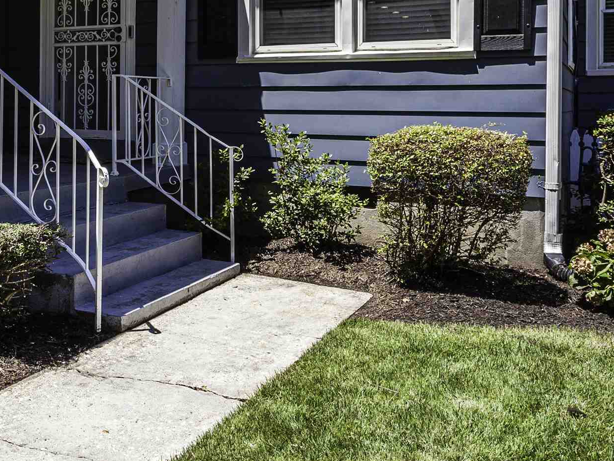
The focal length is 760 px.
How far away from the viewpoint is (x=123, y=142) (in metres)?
6.81

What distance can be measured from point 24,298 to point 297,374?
1532 millimetres

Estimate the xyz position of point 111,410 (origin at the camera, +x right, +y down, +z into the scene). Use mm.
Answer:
(-845, 764, 3270)

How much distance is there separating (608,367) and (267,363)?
5.39ft

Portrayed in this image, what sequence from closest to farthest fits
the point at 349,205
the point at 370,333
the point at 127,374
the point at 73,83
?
the point at 127,374 → the point at 370,333 → the point at 349,205 → the point at 73,83

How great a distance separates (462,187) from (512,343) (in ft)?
3.58

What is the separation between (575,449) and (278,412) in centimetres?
110

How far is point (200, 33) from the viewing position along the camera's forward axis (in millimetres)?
6555

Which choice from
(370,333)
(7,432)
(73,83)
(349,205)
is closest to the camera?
(7,432)

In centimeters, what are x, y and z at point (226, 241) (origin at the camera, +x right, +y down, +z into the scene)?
(-67, 8, 624)

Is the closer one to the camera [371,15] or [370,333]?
[370,333]

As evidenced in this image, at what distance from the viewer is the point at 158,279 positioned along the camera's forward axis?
5122 millimetres

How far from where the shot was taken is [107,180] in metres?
4.25

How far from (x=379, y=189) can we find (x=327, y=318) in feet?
3.30

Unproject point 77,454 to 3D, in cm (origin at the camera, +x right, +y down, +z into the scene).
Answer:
(-87, 84, 287)

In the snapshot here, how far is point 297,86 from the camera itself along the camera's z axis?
21.0 ft

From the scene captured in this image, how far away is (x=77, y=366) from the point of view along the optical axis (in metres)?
3.74

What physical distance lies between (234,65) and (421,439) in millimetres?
4184

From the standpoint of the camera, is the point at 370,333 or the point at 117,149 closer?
the point at 370,333

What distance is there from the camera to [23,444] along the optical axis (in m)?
2.91

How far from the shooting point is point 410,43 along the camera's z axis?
6.12 meters

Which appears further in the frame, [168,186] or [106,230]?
[168,186]

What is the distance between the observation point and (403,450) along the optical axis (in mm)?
3059
